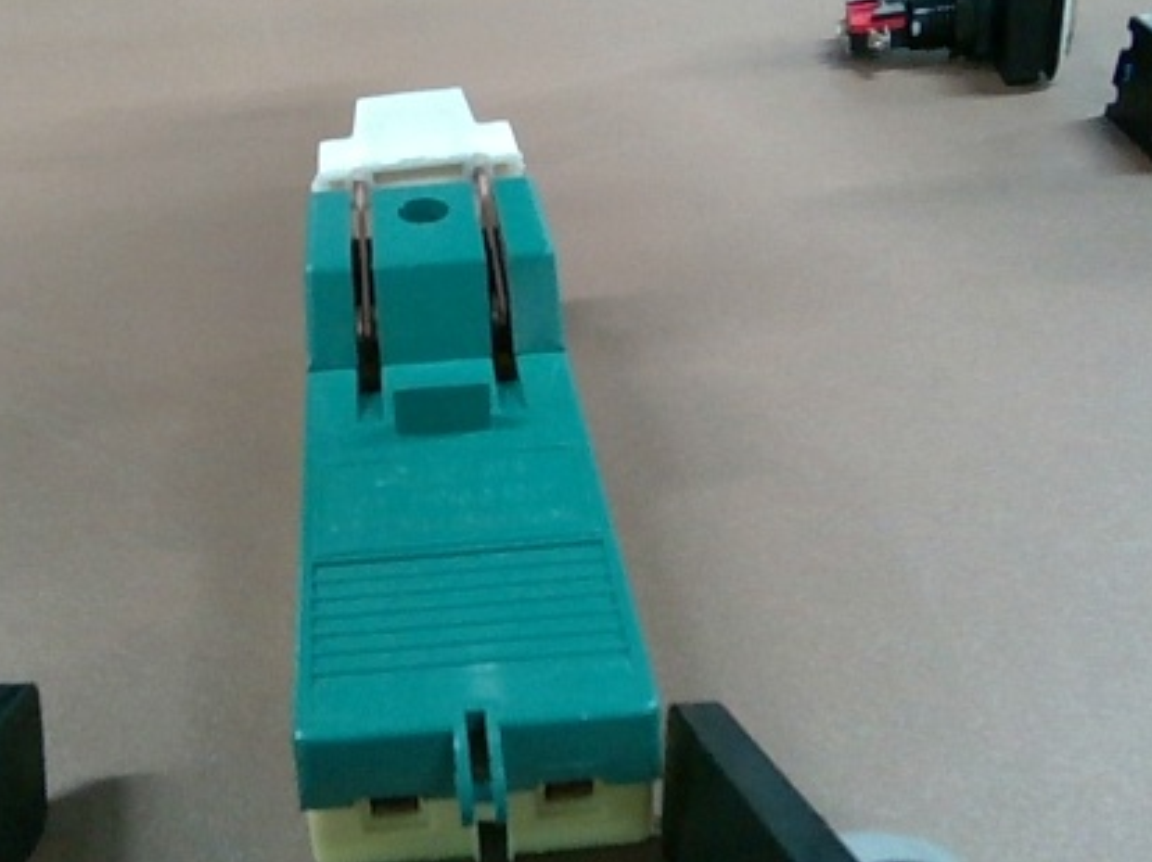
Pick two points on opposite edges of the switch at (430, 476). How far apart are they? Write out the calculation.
Actual size ≈ 4.2 cm
Opposite edges: (301, 484), (595, 468)
Size in the image = √((595 − 301)² + (484 − 468)²) = 294 px
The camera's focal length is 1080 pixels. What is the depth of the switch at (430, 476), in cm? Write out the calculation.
Depth = focal length × actual size ÷ size in the image = 1080 × 4.2 ÷ 294 = 15.4 cm
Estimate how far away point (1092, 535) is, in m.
0.180
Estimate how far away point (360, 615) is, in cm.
13.7
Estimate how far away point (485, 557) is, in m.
0.143
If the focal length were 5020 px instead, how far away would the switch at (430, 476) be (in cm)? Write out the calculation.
Depth = focal length × actual size ÷ size in the image = 5020 × 4.2 ÷ 294 = 71.7 cm
